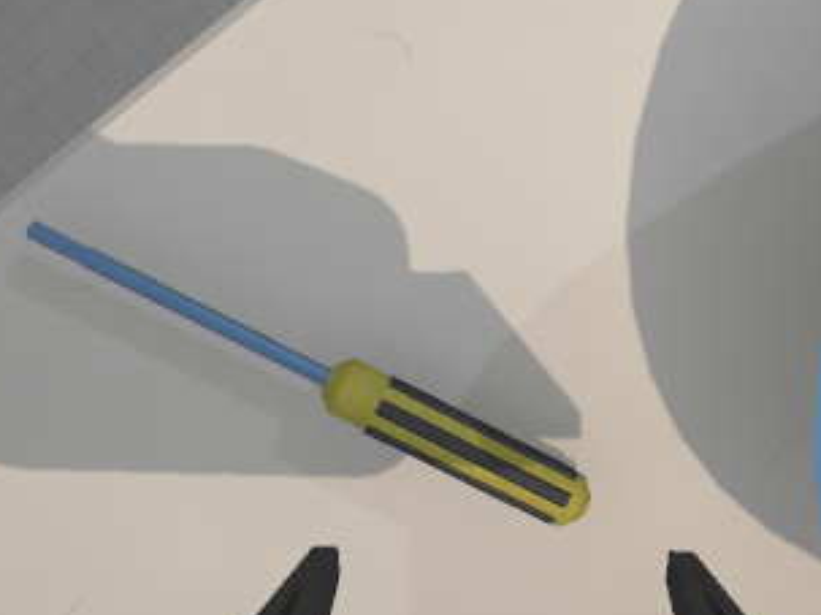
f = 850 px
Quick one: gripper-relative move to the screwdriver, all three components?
To land the fingertips on the screwdriver, translate the gripper 2.2 cm left, 1.5 cm up and 2.7 cm forward.

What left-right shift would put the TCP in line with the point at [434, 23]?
The left/right displacement of the point at [434, 23] relative to the tool tip is 1.1 cm left.

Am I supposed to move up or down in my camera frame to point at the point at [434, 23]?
Judging by the wrist camera, the tool tip reaches alignment with the point at [434, 23] by moving up.

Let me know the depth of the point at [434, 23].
In camera coordinates, the point at [434, 23] has a depth of 13.4 cm.

